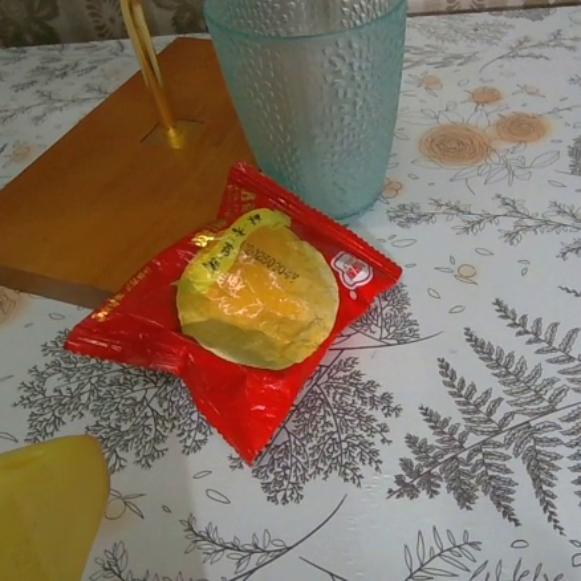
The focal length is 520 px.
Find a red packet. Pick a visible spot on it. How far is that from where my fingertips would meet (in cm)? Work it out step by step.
Where the fingertips would meet: at (364, 459), depth ≈ 9.3 cm
Red packet: at (246, 401), depth ≈ 17.2 cm
Forward = object depth - fingertip depth = 17.2 - 9.3 = 7.9 cm
Right of the fingertips ≈ -3.9 cm
Down from the fingertips ≈ 1.1 cm
Distance = sqrt(forward^2 + right^2 + down^2) = sqrt(7.9^2 + (-3.9)^2 + 1.1^2) = 8.9 cm
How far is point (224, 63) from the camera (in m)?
0.193
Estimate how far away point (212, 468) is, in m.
0.173
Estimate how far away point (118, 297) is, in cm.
18.1
